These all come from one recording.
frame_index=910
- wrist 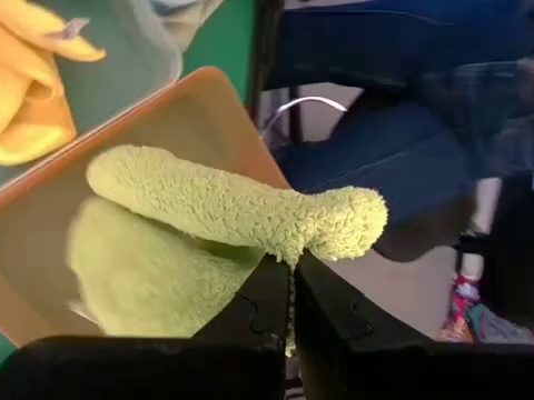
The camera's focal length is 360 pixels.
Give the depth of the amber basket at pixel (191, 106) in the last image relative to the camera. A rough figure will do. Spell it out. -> thirty-three centimetres
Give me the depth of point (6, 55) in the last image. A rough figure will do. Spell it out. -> twenty-one centimetres
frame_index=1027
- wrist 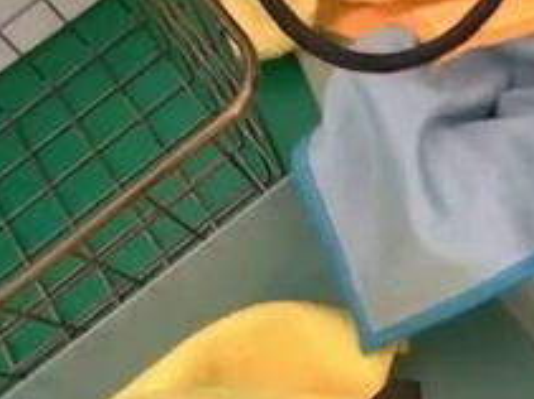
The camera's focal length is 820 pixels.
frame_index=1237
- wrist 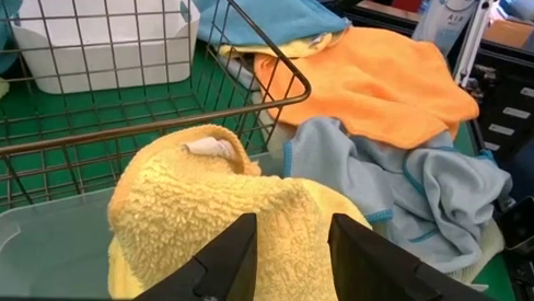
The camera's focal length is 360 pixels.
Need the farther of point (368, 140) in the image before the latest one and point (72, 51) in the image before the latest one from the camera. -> point (72, 51) in the image before the latest one
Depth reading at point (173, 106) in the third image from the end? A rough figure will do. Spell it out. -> thirty-two centimetres
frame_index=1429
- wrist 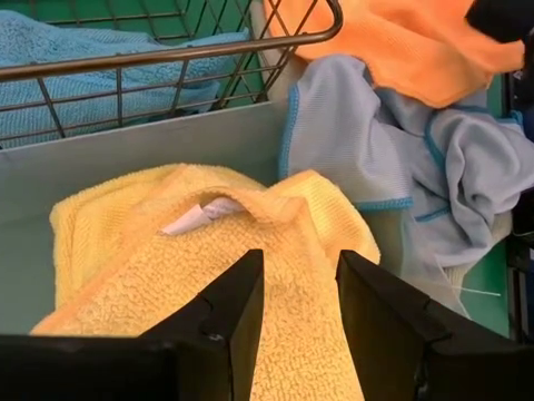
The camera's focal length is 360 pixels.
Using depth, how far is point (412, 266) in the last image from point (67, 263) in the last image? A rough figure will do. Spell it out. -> twenty centimetres
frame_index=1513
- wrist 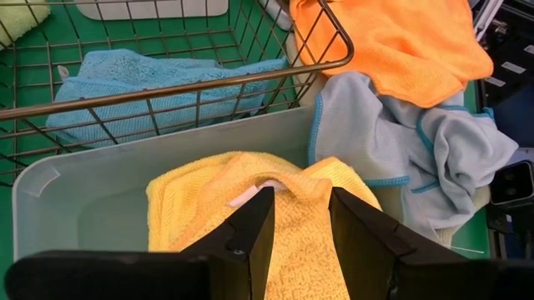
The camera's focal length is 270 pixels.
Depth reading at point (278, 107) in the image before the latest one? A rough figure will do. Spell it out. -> twenty-two centimetres
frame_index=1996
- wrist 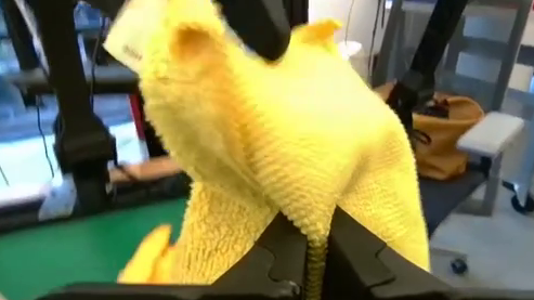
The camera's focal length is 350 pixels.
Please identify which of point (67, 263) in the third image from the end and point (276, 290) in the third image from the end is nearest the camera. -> point (276, 290) in the third image from the end
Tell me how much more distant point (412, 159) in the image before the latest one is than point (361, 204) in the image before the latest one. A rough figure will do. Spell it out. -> twenty-one centimetres
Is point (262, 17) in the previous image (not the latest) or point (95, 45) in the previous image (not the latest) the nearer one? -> point (95, 45) in the previous image (not the latest)
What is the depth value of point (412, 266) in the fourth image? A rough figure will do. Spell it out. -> twenty-three centimetres
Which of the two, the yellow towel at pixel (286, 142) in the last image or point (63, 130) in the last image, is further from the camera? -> point (63, 130) in the last image
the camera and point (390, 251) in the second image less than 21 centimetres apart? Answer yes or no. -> no
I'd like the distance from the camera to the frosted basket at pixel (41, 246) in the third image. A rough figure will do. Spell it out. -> twenty-three centimetres
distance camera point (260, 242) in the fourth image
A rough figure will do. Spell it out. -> fourteen centimetres
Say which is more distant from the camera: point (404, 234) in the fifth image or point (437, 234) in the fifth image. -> point (437, 234) in the fifth image
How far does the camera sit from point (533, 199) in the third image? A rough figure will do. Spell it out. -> thirty-four centimetres
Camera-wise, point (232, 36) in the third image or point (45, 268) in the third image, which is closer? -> point (45, 268) in the third image
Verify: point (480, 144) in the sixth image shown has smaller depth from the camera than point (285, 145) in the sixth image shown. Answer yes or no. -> no
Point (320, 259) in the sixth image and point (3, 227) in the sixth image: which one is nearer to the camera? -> point (320, 259) in the sixth image
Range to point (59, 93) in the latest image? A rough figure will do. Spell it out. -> forty-eight centimetres
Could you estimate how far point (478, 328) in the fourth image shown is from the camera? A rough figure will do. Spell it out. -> six centimetres
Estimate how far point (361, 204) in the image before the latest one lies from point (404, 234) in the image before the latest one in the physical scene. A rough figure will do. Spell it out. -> two centimetres
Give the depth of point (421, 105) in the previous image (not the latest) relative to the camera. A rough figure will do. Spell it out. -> twenty-nine centimetres
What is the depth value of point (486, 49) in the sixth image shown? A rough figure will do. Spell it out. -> one hundred thirty centimetres
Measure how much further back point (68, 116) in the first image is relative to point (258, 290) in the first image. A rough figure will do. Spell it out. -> twenty centimetres
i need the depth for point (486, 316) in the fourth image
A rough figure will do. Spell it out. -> twenty-nine centimetres
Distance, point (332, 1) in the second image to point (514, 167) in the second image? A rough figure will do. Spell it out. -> fourteen centimetres
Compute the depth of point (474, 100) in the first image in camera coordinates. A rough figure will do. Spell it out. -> fifty centimetres
